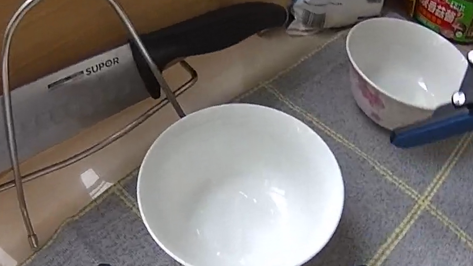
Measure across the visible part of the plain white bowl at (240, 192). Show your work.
Real size ~ 11.3 cm
Opposite edges: (142, 160), (337, 225)
Apparent size = sqrt((337 - 142)**2 + (225 - 160)**2) = 206 px
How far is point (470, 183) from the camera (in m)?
0.272
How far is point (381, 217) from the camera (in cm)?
25.7
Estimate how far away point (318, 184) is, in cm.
22.4
